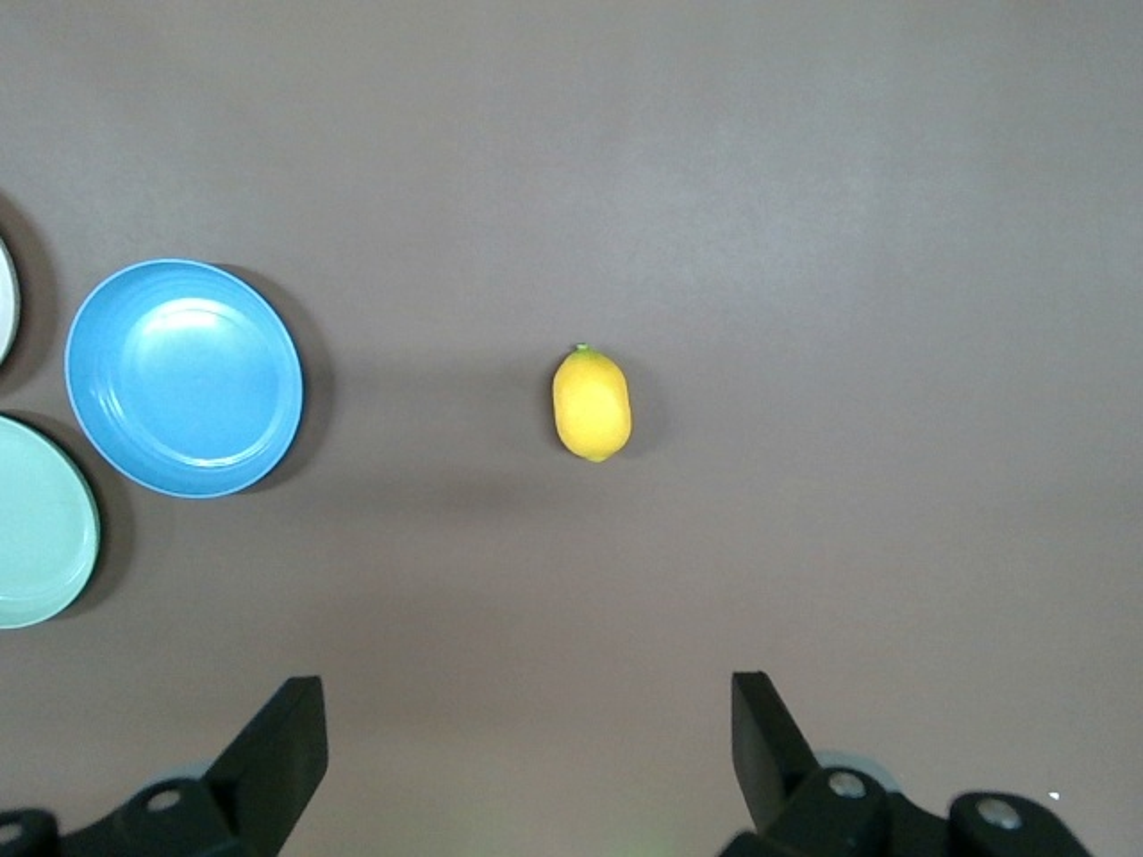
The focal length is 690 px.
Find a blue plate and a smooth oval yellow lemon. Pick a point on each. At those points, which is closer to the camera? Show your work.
Blue plate: at (181, 361), depth ≈ 57.1 cm
Smooth oval yellow lemon: at (590, 384), depth ≈ 51.3 cm
Compare the depths: 51.3 < 57.1
Closer to the camera: smooth oval yellow lemon
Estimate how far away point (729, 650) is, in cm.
61.4
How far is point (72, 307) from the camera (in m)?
0.575
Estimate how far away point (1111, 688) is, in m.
0.608
